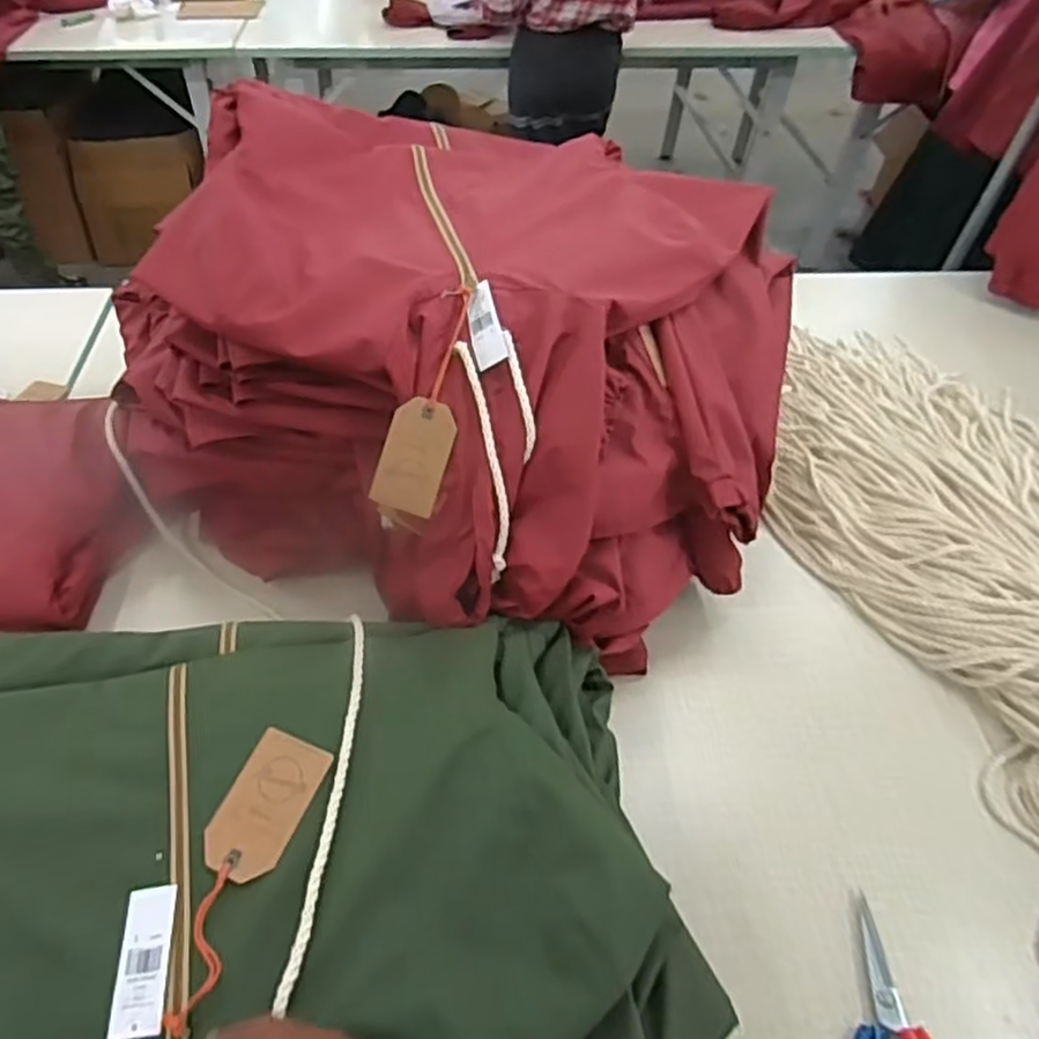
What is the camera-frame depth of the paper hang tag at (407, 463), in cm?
67.8
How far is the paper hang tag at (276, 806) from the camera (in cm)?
54.2
